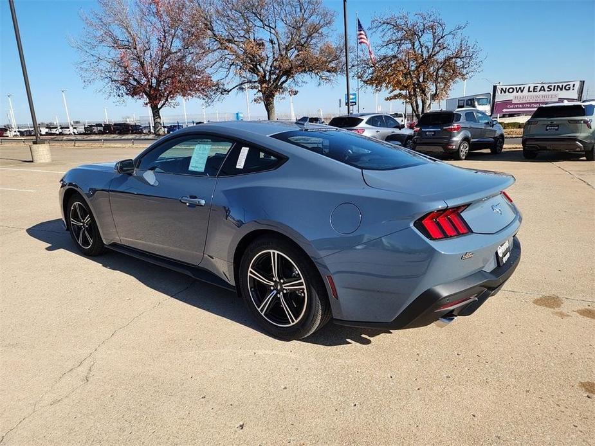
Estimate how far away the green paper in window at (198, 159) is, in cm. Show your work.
Edge pixels: (203, 143), (196, 171)
Real size ≈ 23.7 cm
Size in the image = √((203 - 196)² + (171 - 143)²) = 29 px
Focal length ≈ 420 px
Distance from the camera = focal length × real size / size in the image = 420 × 23.7 / 29 = 343.2 cm
